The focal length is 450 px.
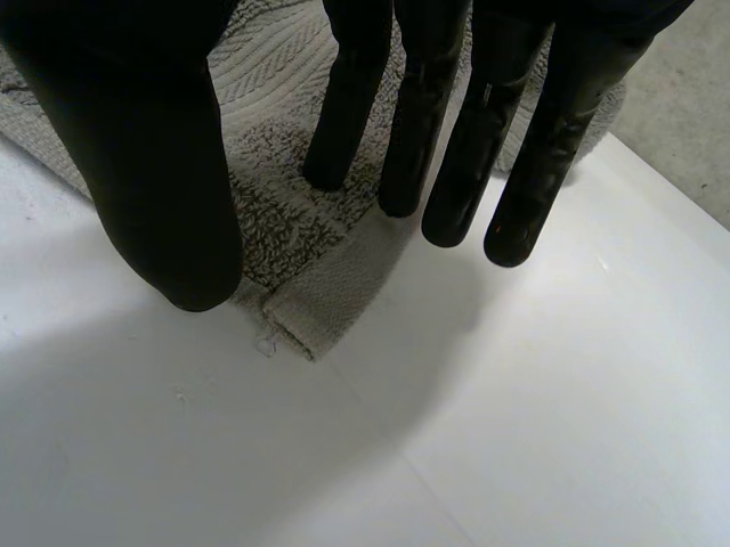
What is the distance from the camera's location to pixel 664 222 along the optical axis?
0.441 m

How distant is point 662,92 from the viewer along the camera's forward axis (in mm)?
488

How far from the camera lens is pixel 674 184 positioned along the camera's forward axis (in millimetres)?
501

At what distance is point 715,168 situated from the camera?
1.566 ft

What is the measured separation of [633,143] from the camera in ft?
1.698

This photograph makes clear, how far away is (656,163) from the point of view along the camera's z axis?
0.508 metres

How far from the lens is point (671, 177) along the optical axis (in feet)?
1.648

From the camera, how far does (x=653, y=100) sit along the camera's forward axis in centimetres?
49.5

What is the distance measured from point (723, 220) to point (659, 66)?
0.182 metres

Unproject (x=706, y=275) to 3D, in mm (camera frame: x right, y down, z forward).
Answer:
(324, 5, 417)

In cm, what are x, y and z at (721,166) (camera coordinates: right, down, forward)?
(38.4, -11.0, 47.4)

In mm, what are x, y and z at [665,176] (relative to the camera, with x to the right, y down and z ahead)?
(345, -106, 505)

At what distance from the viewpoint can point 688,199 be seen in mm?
493

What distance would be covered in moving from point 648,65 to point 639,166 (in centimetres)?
11.2
